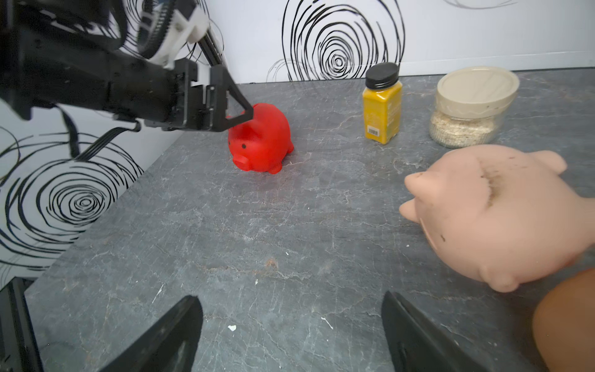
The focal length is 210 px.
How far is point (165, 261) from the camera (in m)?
0.35
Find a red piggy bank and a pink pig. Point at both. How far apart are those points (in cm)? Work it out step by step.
Red piggy bank: pixel (259, 141), depth ~ 32.9 cm
Pink pig: pixel (507, 223), depth ~ 14.6 cm
Difference in the image plane ~ 22.2 cm
Depth difference = 32.9 - 14.6 = 18.3 cm
Total distance = sqrt(difference in the image plane**2 + depth difference**2) = sqrt(22.2**2 + 18.3**2) = 28.8 cm
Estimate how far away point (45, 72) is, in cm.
15.3
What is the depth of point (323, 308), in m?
0.23
